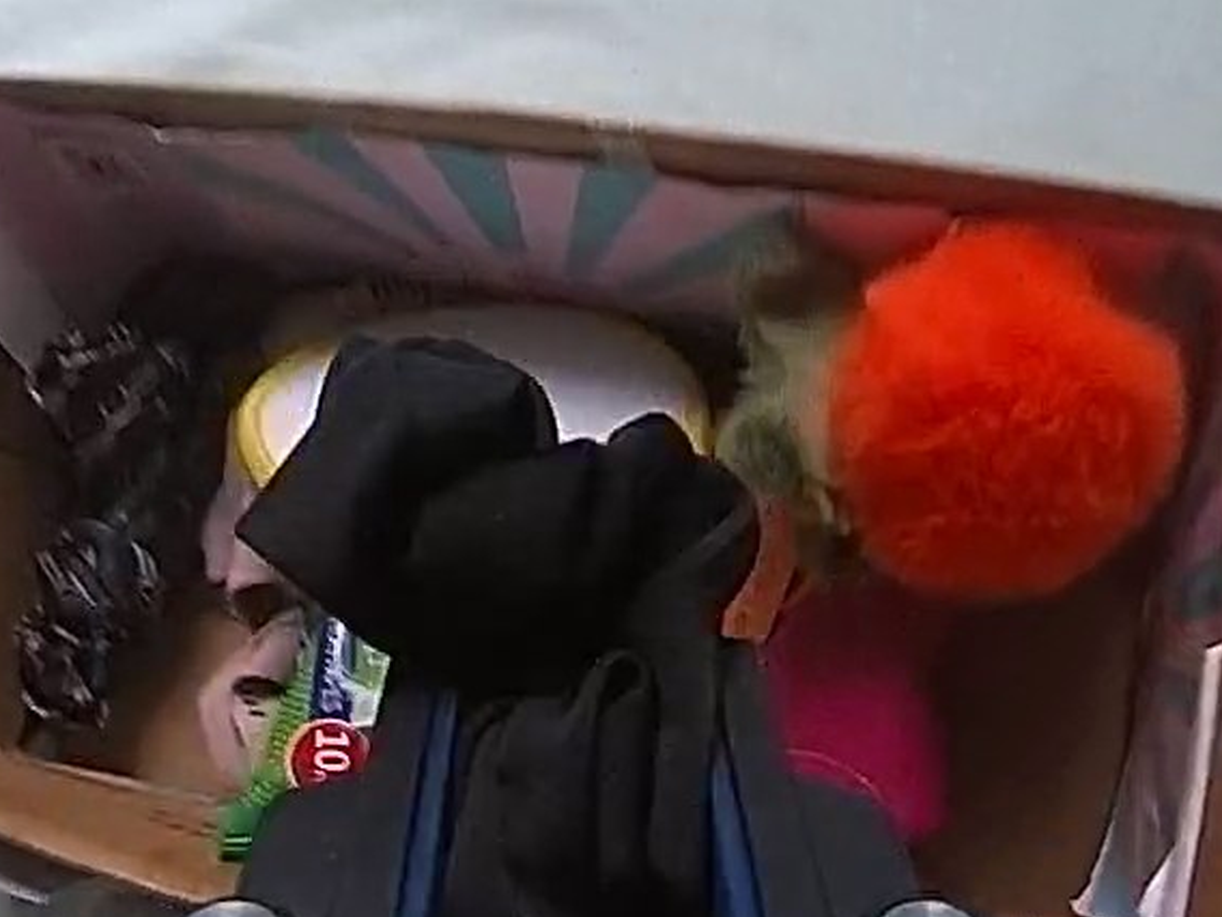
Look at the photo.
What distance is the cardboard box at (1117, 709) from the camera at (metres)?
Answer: It's about 0.287 metres away.
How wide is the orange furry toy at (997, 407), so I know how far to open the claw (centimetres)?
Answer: I'd put it at 6.7 centimetres.
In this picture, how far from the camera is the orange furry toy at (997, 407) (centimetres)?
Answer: Estimated at 22.4 centimetres.
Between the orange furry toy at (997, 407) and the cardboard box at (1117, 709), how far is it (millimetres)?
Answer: It's about 113 millimetres.
